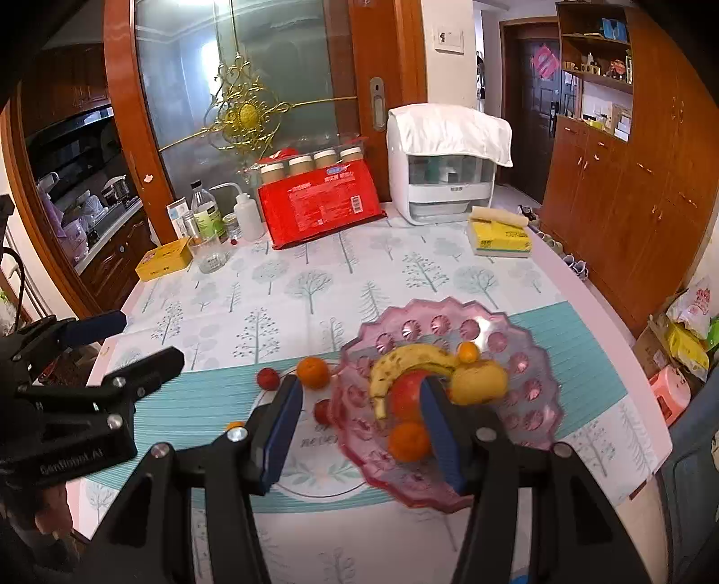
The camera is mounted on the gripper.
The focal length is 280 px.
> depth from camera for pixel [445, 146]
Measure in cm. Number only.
49
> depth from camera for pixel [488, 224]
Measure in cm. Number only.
54
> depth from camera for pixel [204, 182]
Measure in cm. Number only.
67
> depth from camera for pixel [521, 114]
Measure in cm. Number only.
213
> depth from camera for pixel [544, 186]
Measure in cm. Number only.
223
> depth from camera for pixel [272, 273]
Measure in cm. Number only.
57
